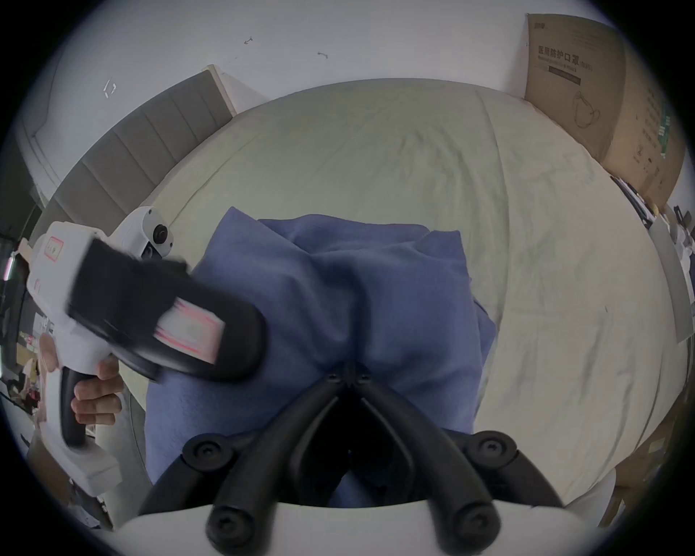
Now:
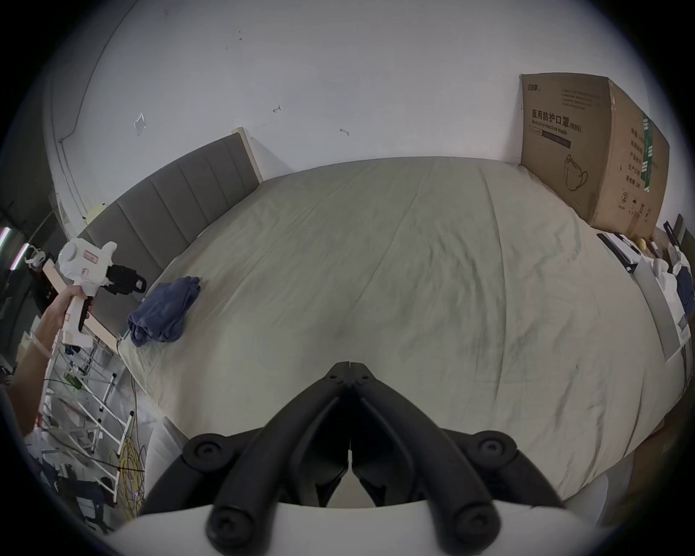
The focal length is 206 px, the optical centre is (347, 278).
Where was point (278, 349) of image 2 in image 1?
[199, 262]
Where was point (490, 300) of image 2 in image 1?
[484, 193]
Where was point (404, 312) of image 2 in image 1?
[354, 200]
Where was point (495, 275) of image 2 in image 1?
[491, 169]
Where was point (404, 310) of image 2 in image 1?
[355, 197]
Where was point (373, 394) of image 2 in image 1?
on the gripper
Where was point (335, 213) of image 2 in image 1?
[298, 121]
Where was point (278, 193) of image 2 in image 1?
[247, 120]
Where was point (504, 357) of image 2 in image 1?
[510, 271]
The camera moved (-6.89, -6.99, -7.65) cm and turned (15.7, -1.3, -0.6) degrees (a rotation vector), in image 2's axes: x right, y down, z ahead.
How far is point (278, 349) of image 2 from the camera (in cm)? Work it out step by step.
Same point in image 1: (199, 262)
Lens distortion: too large to triangulate
Depth ~ 28.1 cm
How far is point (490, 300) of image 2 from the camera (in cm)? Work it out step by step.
Same point in image 1: (484, 193)
Lens distortion: too large to triangulate
Depth ~ 26.1 cm
